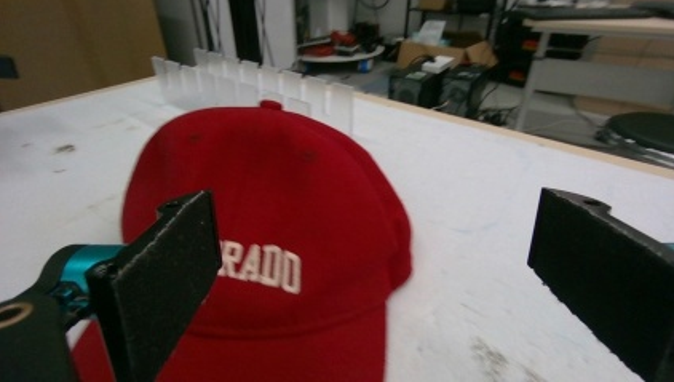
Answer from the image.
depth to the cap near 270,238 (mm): 178
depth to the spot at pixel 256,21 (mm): 1398
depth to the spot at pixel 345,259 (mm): 178
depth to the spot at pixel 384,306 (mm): 201
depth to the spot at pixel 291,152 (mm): 194
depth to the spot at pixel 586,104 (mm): 2249
